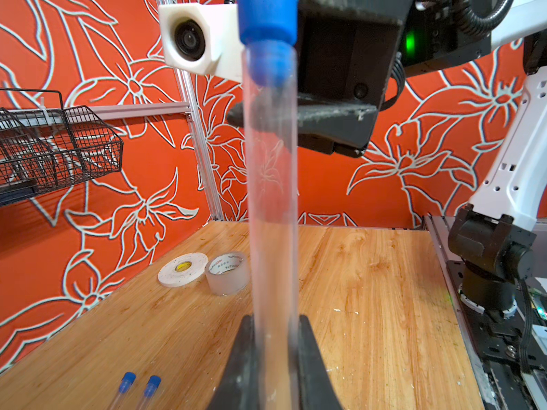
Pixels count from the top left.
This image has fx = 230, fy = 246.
range offset the surface at (77, 256) behind the surface at (514, 203) (cm): 24.9
viewer distance to the translucent frosted plastic tape roll near (227, 279) (cm): 49.2
dist the translucent frosted plastic tape roll near (227, 279) to the surface at (404, 231) (cm): 45.7
